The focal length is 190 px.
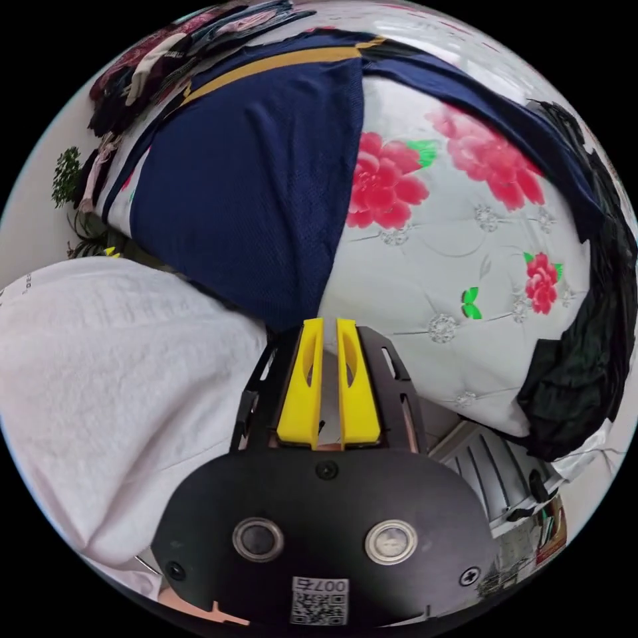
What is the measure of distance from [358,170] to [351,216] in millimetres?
60

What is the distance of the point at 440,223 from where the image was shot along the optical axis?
15.7 cm

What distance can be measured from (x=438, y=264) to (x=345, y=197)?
0.407 ft

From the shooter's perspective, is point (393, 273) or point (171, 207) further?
point (171, 207)

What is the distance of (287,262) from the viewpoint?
204mm

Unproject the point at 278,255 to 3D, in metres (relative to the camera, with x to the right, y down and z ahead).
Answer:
(-0.048, -0.082, 0.204)

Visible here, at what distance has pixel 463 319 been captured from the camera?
0.563 ft

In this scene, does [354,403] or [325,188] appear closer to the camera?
[354,403]

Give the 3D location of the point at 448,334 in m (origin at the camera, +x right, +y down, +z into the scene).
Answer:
(0.145, 0.009, 0.179)

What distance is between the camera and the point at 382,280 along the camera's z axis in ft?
0.612

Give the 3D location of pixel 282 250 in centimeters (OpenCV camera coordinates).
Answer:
(-4.3, -8.8, 20.2)

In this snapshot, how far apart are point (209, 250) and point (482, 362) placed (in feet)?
1.288

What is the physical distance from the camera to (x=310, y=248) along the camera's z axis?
192 mm

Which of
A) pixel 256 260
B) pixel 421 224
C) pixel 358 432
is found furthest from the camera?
pixel 256 260

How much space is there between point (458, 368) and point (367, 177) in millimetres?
246

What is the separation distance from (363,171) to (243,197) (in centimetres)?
15.2

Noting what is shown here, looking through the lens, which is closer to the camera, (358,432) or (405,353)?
(358,432)

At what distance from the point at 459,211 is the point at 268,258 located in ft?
0.751

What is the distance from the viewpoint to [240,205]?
201 millimetres

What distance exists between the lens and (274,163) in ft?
0.578

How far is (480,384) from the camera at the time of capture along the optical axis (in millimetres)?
183

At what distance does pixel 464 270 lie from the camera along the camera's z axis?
16.1 cm

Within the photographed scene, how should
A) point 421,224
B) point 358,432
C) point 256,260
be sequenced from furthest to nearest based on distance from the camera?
point 256,260, point 421,224, point 358,432
